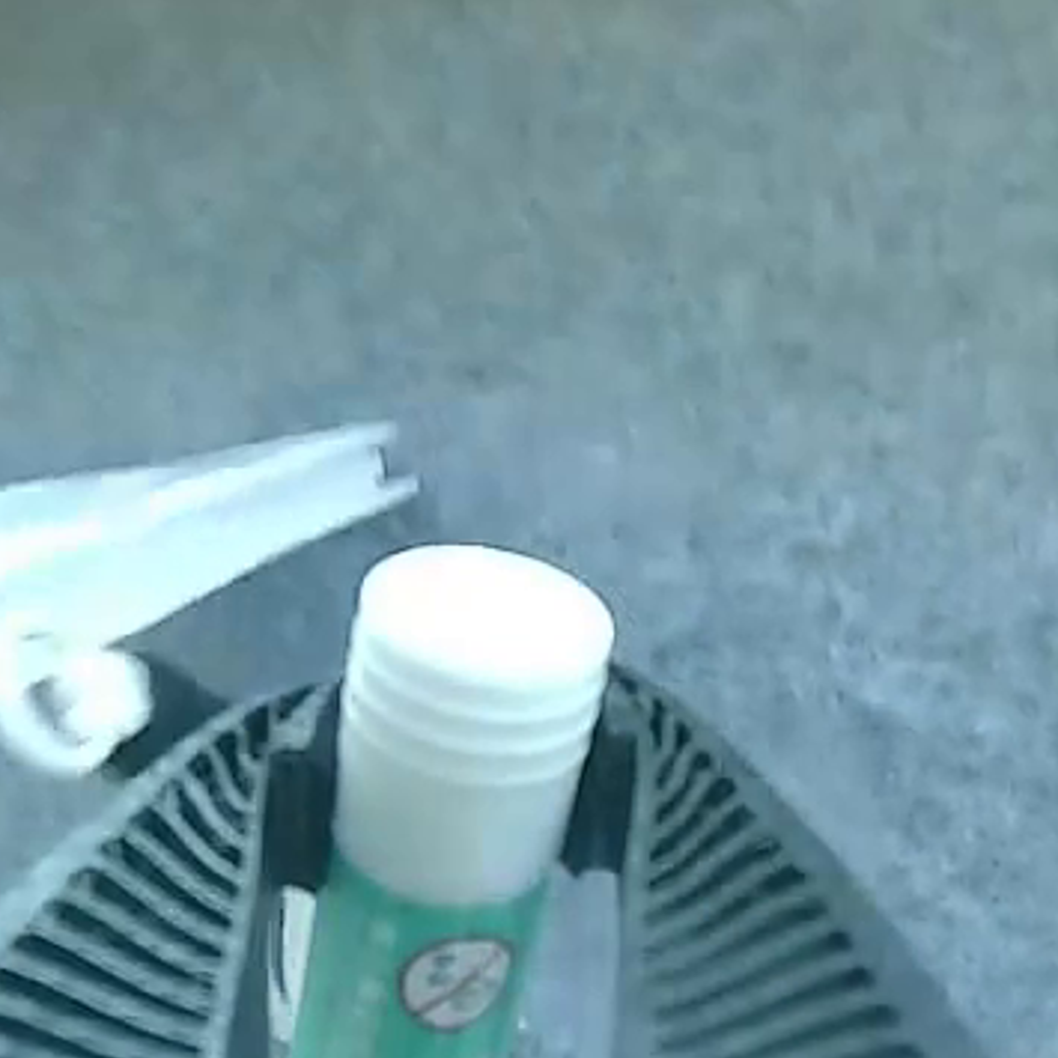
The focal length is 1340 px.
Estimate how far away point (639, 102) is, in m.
0.39
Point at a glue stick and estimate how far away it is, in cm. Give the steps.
Location: (445, 636)
Edges: (334, 845), (543, 880)
Size in the image = sqrt((543 - 334)**2 + (880 - 845)**2) = 212 px
Actual size ~ 1.9 cm
Depth = focal length * actual size / size in the image = 1340 * 1.9 / 212 = 12.0 cm
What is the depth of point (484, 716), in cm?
11.3
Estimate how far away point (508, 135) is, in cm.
40.0
